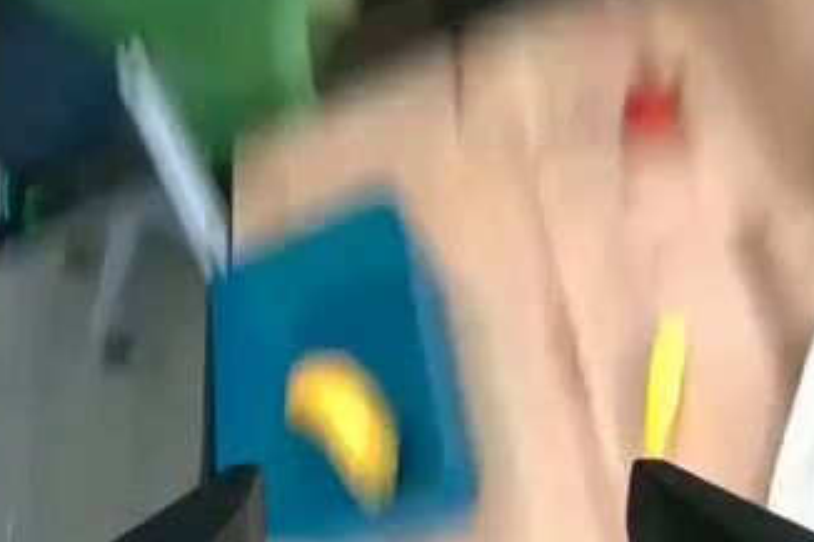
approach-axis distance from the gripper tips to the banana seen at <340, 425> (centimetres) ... 30.3
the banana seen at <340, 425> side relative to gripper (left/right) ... left
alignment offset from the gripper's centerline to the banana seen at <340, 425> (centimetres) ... left 3.3 and down 13.6
